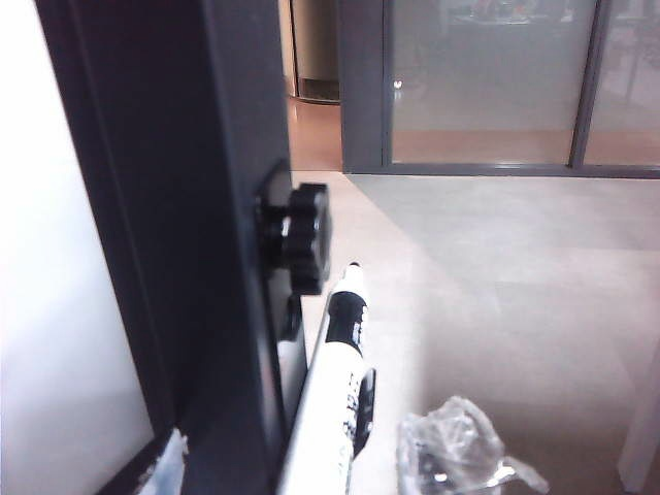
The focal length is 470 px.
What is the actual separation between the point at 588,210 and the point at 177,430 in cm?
244.2

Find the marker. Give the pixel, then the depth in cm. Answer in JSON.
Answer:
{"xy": [336, 392], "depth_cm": 11.3}

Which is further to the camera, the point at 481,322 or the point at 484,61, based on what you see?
the point at 484,61

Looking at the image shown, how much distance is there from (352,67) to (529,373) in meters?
1.541

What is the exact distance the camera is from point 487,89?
2239 mm

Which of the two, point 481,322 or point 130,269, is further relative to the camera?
point 481,322

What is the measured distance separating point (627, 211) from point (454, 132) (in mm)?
878

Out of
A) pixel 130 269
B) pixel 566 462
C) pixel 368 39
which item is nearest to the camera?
pixel 130 269

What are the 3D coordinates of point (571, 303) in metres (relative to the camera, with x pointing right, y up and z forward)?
(0.791, -0.193, 1.580)

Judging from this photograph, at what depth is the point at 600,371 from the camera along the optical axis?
1308mm

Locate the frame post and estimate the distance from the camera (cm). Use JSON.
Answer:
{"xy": [186, 207], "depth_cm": 7.8}

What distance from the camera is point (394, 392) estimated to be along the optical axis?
48.94 inches

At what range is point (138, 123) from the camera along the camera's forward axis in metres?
0.072

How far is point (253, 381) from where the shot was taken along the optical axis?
0.301ft

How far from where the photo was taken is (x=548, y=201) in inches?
91.16

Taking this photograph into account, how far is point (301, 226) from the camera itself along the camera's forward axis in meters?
0.087

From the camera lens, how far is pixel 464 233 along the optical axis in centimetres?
204.0

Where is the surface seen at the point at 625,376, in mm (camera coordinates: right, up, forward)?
(789, -357, 1284)

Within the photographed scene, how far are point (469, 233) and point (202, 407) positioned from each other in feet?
6.688
